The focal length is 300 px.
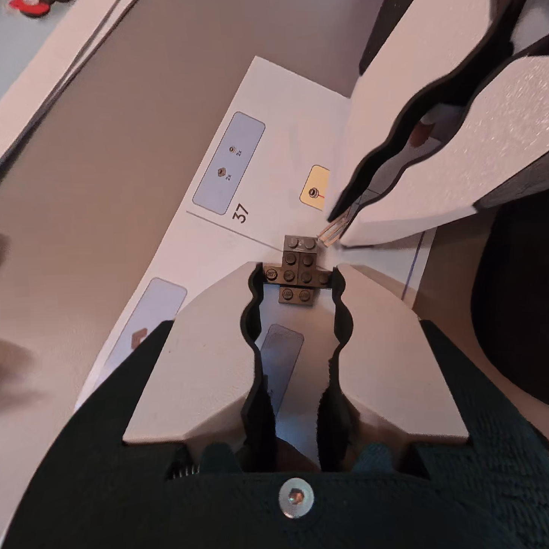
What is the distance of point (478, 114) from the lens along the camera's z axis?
0.09 metres

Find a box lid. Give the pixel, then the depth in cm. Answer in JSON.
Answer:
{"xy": [55, 57], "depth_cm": 16.2}

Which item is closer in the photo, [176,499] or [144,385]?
[176,499]

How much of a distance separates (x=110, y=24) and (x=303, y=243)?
150 mm

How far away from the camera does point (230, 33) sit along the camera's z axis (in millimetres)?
174

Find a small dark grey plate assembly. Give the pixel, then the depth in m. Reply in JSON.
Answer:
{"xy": [299, 270], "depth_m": 0.142}

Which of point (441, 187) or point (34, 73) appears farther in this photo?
point (34, 73)

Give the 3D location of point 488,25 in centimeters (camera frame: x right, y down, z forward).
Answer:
(6.1, -7.0, 8.4)

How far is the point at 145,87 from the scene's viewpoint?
16.4cm

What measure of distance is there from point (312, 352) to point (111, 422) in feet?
0.30

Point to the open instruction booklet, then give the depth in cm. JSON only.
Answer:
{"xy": [211, 225], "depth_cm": 15.1}

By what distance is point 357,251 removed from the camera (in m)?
0.15

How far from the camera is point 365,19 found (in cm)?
18.2

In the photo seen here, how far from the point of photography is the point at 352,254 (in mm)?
152

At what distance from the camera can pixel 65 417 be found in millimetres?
131

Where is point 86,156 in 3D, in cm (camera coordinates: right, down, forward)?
(-8.7, -5.5, 15.5)

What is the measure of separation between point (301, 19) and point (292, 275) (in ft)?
0.49

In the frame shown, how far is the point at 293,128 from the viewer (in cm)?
16.5

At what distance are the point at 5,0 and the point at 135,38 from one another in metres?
0.06

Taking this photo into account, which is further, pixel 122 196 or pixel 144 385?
pixel 122 196
